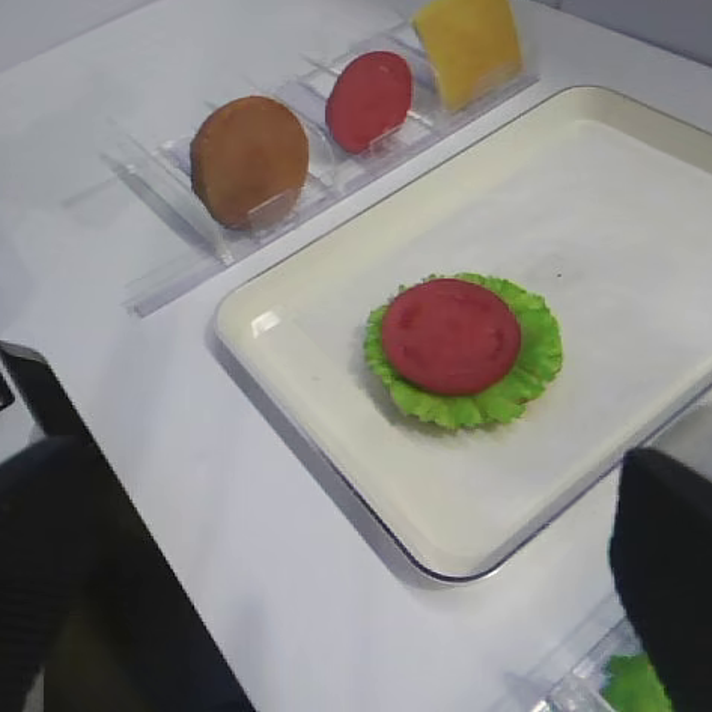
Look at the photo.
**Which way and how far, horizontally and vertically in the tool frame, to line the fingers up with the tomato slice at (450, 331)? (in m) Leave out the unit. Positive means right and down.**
[0.055, 0.093]

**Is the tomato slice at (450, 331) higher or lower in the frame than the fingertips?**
Higher.

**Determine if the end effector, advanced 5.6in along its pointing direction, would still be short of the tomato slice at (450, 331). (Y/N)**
Y.

